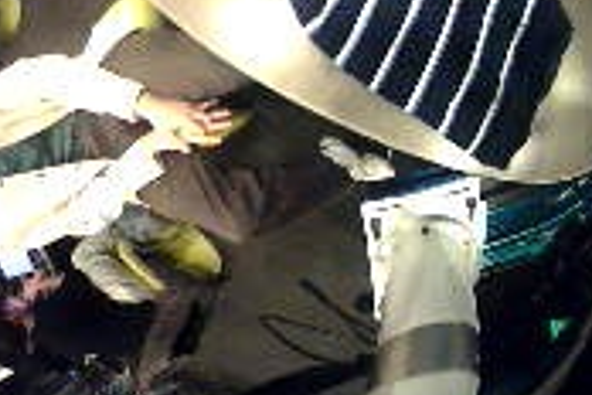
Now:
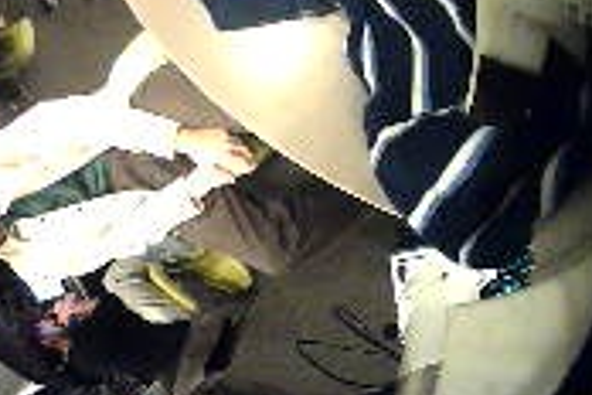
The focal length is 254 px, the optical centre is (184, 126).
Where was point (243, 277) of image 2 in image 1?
[212, 261]
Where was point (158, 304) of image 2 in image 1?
[126, 284]
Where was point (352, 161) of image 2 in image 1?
[309, 69]
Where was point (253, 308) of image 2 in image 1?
[222, 292]
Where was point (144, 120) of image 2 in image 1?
[109, 81]
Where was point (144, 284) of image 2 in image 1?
[112, 262]
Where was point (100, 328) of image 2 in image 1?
[65, 304]
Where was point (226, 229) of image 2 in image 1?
[193, 197]
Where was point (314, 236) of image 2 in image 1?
[284, 204]
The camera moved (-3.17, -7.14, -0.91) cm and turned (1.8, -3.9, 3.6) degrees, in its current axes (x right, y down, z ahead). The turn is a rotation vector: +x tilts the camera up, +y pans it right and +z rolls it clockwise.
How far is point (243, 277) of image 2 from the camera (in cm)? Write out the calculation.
Match in image 1: (212, 261)
Lens distortion: too large to triangulate
Estimated depth ≈ 138.6 cm
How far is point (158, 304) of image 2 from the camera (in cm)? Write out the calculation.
Match in image 1: (126, 284)
Lens distortion: too large to triangulate
Estimated depth ≈ 102.3 cm
